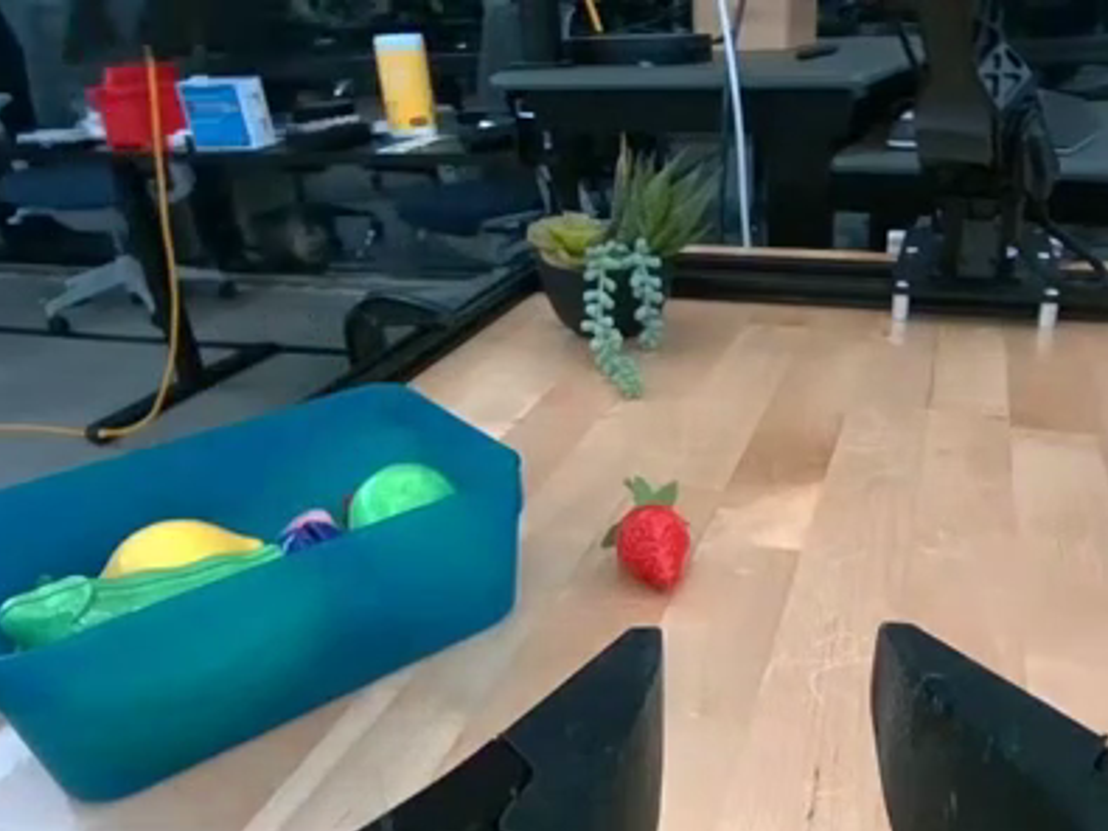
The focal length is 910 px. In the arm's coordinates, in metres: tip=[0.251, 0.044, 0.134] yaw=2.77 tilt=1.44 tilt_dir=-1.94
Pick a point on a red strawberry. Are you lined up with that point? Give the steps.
Red strawberry: pixel (652, 537)
Spot straight below the gripper: below the picture
Error right in the picture: about -0.022 m
Error up in the picture: about 0.243 m
Picture right, in the arm's axes = (cos(yaw), sin(yaw)) = (cos(2.77), sin(2.77)) = (-0.932, 0.363)
Picture up, in the arm's axes = (-sin(yaw), cos(yaw)) = (-0.363, -0.932)
Move = error right * picture right + error up * picture up = -0.022 * (-0.932, 0.363) + 0.243 * (-0.363, -0.932) = (-0.068, -0.234) m
New position = tip + move = (0.251, 0.044) + (-0.068, -0.234) = (0.183, -0.190) m
Length of the move = sqrt((-0.068)^2 + (-0.234)^2) = 0.244 m
Lined up (within 0.02 m)? 0.244 >= 0.02, so no
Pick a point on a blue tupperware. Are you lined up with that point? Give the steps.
Blue tupperware: pixel (172, 683)
Spot straight below the gripper: below the picture
Error right in the picture: about -0.170 m
Error up in the picture: about 0.139 m
Picture right, in the arm's axes = (cos(yaw), sin(yaw)) = (cos(2.77), sin(2.77)) = (-0.932, 0.363)
Picture up, in the arm's axes = (-sin(yaw), cos(yaw)) = (-0.363, -0.932)
Move = error right * picture right + error up * picture up = -0.170 * (-0.932, 0.363) + 0.139 * (-0.363, -0.932) = (0.108, -0.191) m
New position = tip + move = (0.251, 0.044) + (0.108, -0.191) = (0.359, -0.147) m
Length of the move = sqrt(0.108^2 + (-0.191)^2) = 0.219 m
Lined up (within 0.02 m)? 0.219 >= 0.02, so no
